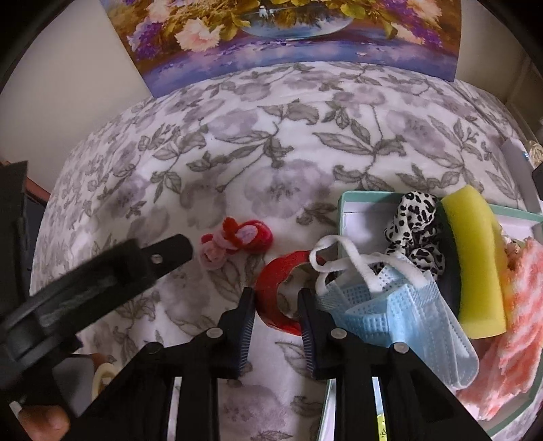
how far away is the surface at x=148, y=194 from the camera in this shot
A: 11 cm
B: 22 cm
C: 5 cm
B
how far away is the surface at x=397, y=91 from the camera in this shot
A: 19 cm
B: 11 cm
A
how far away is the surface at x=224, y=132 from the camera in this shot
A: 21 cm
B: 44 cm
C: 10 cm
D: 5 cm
A
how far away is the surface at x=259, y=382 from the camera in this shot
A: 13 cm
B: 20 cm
A
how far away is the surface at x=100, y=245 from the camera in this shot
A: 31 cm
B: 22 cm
B
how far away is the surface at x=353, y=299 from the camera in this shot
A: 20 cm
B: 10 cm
B
